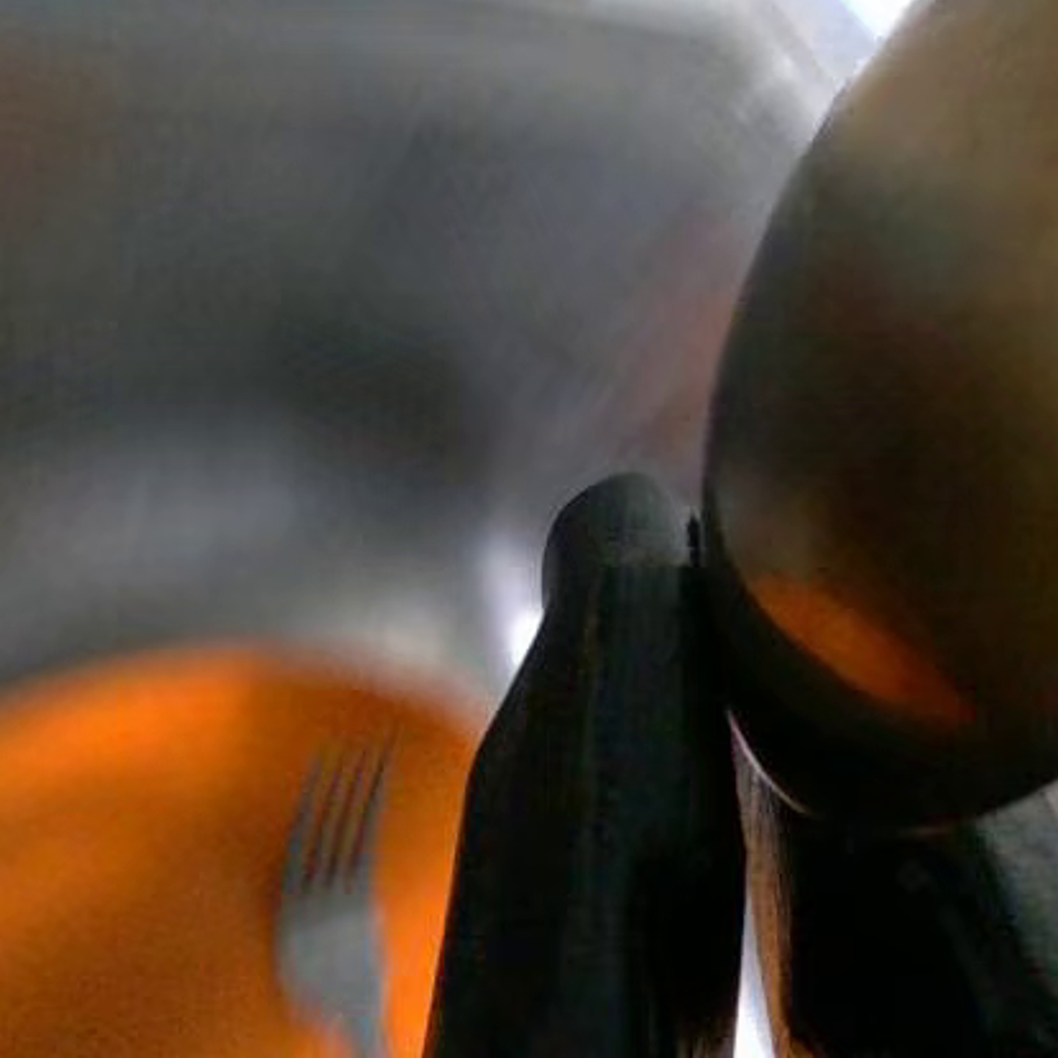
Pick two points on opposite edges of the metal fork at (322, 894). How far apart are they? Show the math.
Physical size ≈ 1.9 cm
Edges: (283, 894), (372, 896)
Apparent size = √((372 - 283)² + (896 - 894)²) = 89 px
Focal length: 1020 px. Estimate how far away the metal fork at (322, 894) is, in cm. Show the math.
Distance from the camera = focal length × physical size / apparent size = 1020 × 1.9 / 89 = 21.8 cm
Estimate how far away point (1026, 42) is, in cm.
6.4
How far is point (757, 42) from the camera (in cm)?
31.0
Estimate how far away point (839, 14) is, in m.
0.359
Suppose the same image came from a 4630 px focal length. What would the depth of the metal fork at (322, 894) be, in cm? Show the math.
Distance from the camera = focal length × physical size / apparent size = 4630 × 1.9 / 89 = 98.8 cm
